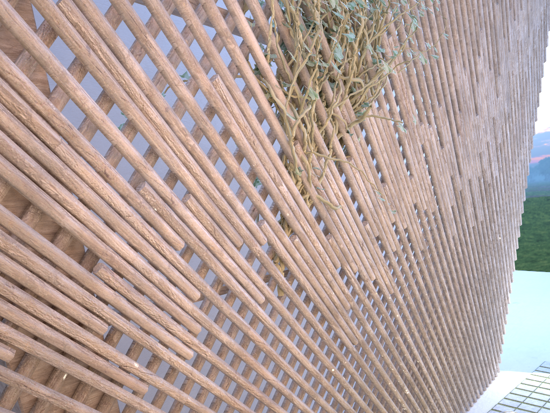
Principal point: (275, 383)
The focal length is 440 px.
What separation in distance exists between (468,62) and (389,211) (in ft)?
3.94

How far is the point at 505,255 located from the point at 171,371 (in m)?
3.94

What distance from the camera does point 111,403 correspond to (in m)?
1.21

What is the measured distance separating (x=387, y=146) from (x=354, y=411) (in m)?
1.25

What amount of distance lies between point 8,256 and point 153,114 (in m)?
0.49

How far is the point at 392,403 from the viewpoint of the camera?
8.71 ft

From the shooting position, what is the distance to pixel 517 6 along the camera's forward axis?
3.00m

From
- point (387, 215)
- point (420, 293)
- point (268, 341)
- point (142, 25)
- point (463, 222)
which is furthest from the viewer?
point (268, 341)

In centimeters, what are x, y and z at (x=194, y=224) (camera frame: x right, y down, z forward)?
(-23, -45, 124)

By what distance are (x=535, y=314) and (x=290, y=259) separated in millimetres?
6953

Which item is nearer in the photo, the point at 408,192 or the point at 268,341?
the point at 408,192

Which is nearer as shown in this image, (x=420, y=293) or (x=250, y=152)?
(x=250, y=152)

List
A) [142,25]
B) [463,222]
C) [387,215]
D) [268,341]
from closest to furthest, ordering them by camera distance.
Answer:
[142,25], [387,215], [463,222], [268,341]

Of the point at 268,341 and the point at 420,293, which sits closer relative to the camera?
the point at 420,293

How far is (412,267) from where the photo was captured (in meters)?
2.53

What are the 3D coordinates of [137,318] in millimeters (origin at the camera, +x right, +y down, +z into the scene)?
(-360, -173, 1155)

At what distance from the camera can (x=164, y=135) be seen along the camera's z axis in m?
1.12

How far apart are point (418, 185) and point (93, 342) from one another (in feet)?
6.52

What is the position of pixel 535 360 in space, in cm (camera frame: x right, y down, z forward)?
(314, -29, 533)

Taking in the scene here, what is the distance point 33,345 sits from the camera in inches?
37.8

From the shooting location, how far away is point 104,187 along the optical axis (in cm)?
101

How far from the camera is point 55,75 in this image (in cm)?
90

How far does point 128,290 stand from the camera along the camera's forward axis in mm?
1114
